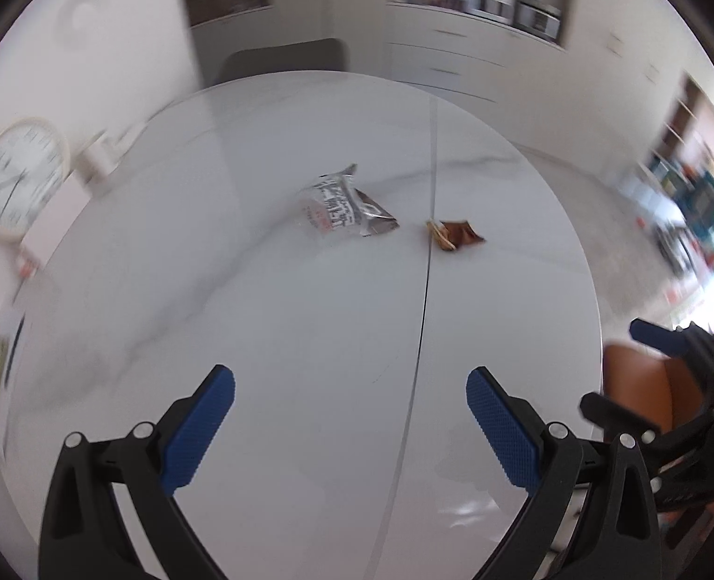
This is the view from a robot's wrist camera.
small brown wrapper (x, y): (455, 233)
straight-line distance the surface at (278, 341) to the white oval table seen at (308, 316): 4cm
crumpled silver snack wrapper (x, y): (340, 208)
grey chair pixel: (285, 59)
